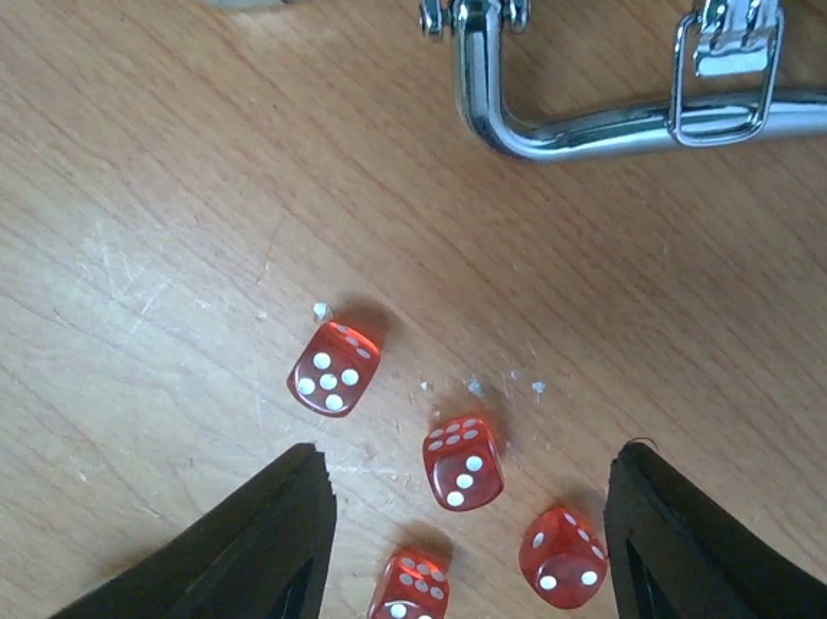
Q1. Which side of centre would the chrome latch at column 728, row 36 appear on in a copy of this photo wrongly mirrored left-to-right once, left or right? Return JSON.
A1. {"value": "left"}

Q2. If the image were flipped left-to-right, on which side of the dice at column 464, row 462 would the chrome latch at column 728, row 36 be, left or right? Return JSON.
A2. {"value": "left"}

